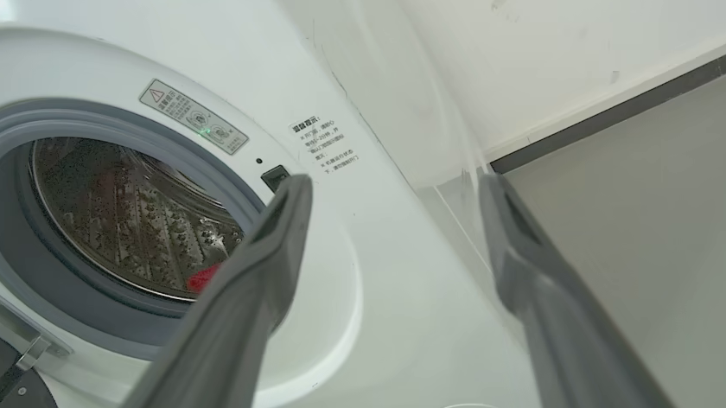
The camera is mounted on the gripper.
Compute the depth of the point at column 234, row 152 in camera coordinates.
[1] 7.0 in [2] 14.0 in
2
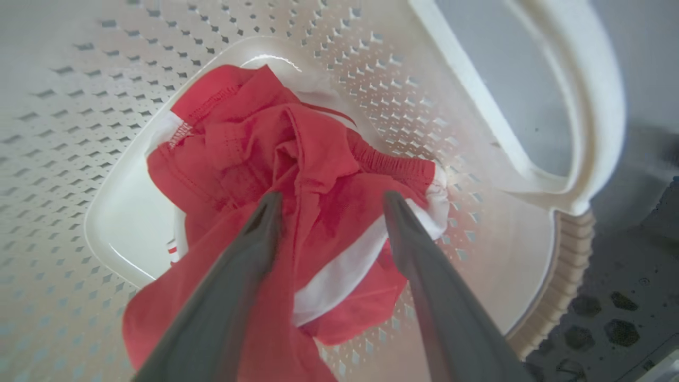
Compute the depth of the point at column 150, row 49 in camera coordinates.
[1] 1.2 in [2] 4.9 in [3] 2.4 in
2
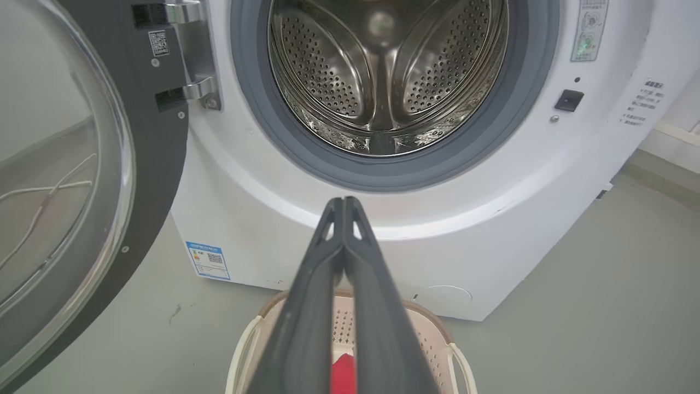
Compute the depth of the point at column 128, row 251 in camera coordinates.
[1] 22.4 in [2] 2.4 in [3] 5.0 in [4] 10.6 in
4
